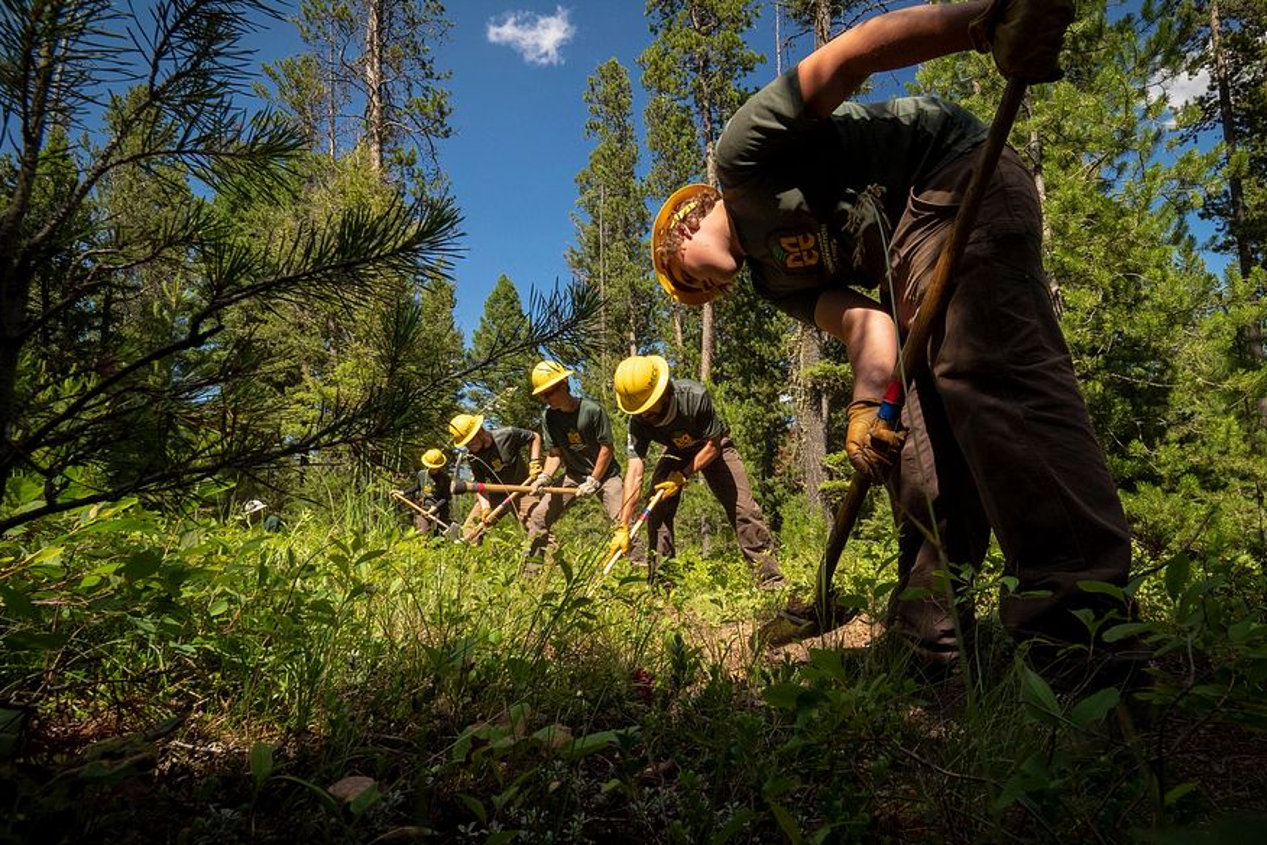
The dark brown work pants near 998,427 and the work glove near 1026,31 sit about 0.73 meters from each other.
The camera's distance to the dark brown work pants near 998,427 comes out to 1.40 meters.
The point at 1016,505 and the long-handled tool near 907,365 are 0.39 meters apart.
